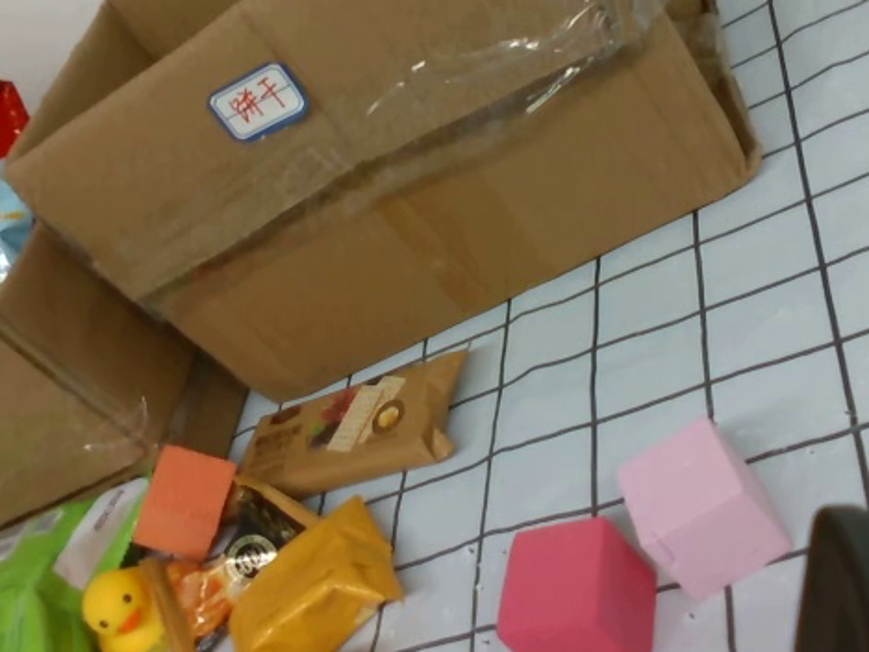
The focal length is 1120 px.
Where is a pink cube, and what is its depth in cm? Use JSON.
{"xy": [699, 502], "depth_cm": 34.3}
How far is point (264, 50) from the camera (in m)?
0.436
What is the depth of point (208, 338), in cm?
55.4
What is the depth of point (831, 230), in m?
0.435
